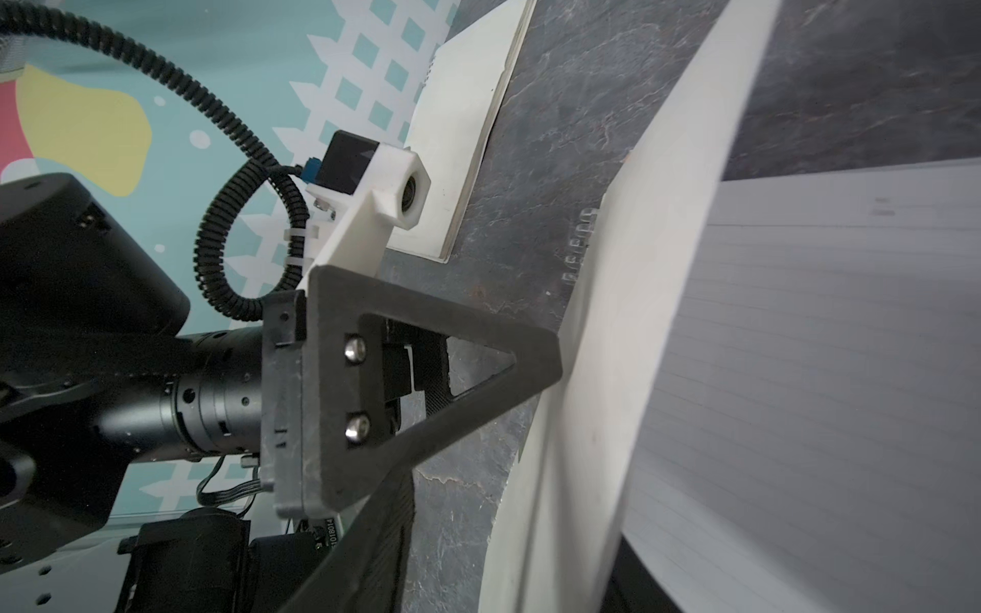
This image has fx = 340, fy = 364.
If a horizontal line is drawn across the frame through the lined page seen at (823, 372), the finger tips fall below it.
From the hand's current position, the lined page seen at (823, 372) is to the right.
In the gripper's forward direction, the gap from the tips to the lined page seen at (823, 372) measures 1.4in.
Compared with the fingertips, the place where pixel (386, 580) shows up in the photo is lower.
